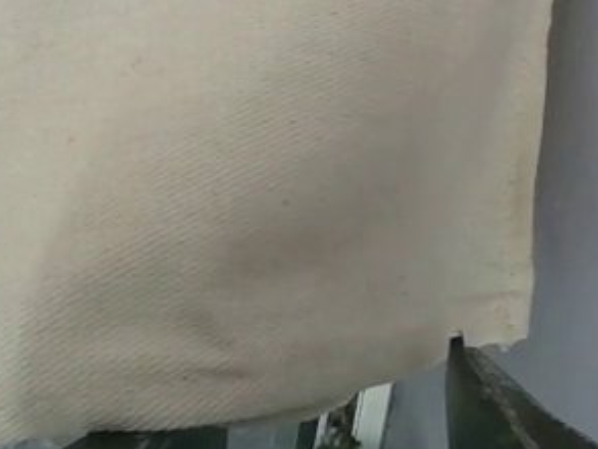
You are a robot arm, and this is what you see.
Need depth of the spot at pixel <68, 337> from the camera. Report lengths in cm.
About 13.0 centimeters.
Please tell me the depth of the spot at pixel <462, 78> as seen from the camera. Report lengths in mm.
About 150 millimeters.
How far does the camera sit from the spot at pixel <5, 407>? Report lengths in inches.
About 5.1 inches.
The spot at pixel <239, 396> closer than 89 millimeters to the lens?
No.
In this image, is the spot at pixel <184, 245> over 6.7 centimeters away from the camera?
Yes.
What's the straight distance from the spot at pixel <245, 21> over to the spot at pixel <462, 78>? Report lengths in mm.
About 40 millimeters.
